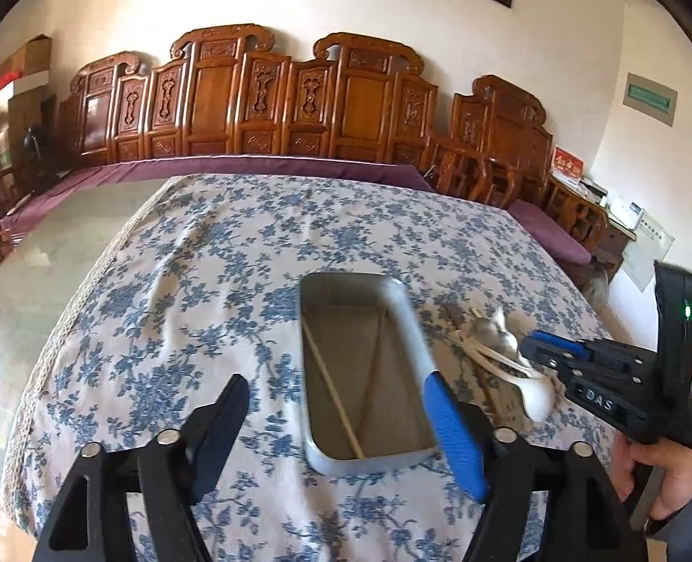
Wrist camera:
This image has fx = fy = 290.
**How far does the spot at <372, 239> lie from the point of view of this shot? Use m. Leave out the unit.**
0.522

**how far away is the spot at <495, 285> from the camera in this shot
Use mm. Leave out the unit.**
480

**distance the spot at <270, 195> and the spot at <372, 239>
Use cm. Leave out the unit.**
25.3

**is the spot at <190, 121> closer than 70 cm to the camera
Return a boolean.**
False

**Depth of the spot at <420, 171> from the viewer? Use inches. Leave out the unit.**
52.3

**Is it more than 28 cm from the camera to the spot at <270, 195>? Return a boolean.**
True

